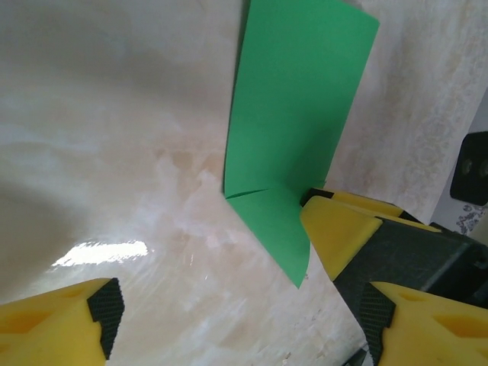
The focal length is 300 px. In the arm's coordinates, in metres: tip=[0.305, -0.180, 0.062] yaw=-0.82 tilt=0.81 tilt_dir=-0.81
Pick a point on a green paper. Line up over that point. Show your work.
Green paper: at (307, 47)
Spot straight below the gripper: (156, 233)
Error right in the image ≈ 0.094 m
Error up in the image ≈ 0.068 m
Image right, in the arm's axes = (cos(yaw), sin(yaw)) = (cos(-0.82), sin(-0.82)) = (0.682, -0.731)
Image up, in the arm's axes = (-sin(yaw), cos(yaw)) = (0.731, 0.682)
Move = error right × image right + error up × image up = 0.094 × (0.682, -0.731) + 0.068 × (0.731, 0.682) = (0.114, -0.022) m
Target = tip + move = (0.305, -0.180) + (0.114, -0.022) = (0.419, -0.202) m
Distance to move = √(0.114² + (-0.022)²) = 0.116 m
Lined up to begin with (within 0.02 m)? 0.116 ≥ 0.02, so no
